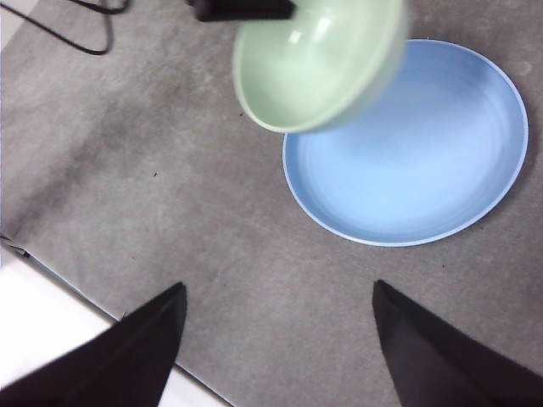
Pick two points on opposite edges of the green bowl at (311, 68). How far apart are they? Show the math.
Actual size ≈ 12.4 cm
Edge pixels: (233, 66), (398, 66)
Size in the image = 398 − 233 = 165 px
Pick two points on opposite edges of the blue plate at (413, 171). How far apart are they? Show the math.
Actual size ≈ 19.2 cm
Edge pixels: (320, 224), (510, 80)
Size in the image = √((510 − 320)² + (224 − 80)²) = 238 px
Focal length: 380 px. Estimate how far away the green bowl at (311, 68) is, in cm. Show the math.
Distance = focal length × actual size / size in the image = 380 × 12.4 / 165 = 28.6 cm
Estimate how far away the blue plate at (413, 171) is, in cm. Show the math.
Distance = focal length × actual size / size in the image = 380 × 19.2 / 238 = 30.7 cm
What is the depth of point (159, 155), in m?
0.459
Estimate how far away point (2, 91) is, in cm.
65.0
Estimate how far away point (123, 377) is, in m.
0.083
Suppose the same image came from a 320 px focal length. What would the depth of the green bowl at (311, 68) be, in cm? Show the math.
Distance = focal length × actual size / size in the image = 320 × 12.4 / 165 = 24.0 cm
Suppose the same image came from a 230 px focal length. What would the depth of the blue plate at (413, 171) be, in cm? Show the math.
Distance = focal length × actual size / size in the image = 230 × 19.2 / 238 = 18.6 cm
